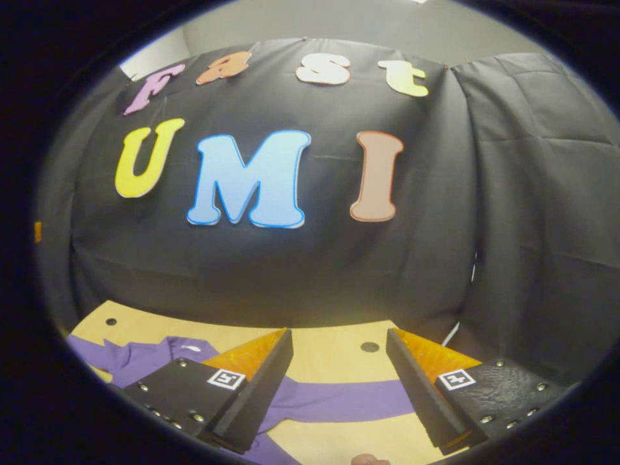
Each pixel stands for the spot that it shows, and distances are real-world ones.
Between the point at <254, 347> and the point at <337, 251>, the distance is 49.7 cm.
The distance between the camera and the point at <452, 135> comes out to 54.2 cm.
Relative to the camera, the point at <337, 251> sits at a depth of 59.5 cm.
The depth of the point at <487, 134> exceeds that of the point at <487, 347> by 6.6 cm.
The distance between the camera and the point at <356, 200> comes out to 58.3 cm.
